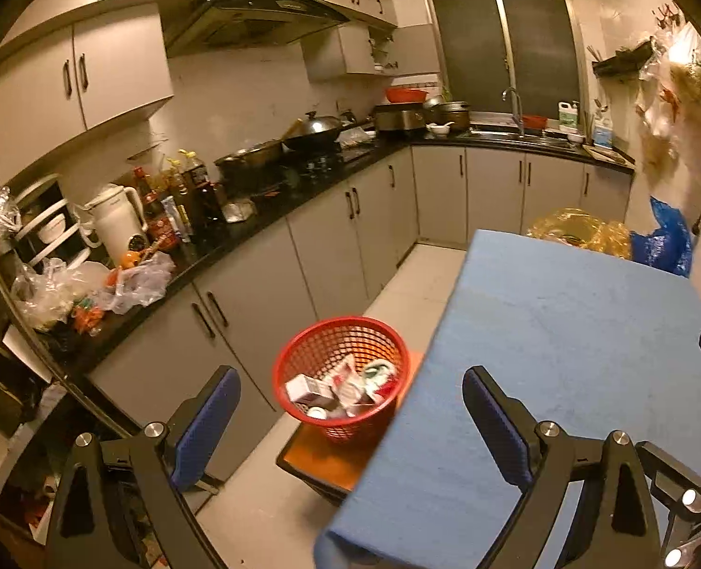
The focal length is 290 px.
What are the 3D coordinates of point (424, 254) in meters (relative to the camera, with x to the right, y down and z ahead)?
(0.525, -0.216, 1.974)

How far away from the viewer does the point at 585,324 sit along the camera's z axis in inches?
14.74

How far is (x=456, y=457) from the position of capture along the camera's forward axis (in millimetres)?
272

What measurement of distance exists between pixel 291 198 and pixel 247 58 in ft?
3.235

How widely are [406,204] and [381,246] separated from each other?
1.282 feet

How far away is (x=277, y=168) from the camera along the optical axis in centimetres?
112.0

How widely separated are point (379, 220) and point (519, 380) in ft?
4.164

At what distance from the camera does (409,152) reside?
1666 mm

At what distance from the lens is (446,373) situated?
1.221 feet

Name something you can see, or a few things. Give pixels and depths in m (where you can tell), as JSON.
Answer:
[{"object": "blue-covered table", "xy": [563, 332], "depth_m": 0.376}, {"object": "orange stool", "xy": [326, 457], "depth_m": 0.453}, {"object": "red mesh basket", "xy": [302, 350]}]

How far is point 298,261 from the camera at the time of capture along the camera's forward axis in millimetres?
1040

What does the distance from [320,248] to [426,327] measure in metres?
0.690

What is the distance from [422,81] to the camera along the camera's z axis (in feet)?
5.807

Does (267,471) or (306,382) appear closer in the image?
(306,382)

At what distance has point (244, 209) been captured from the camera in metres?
0.842

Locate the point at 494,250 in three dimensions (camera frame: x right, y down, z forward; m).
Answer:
(0.329, -0.079, 0.595)

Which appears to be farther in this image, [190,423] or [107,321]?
[107,321]

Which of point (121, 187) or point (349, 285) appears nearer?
point (121, 187)
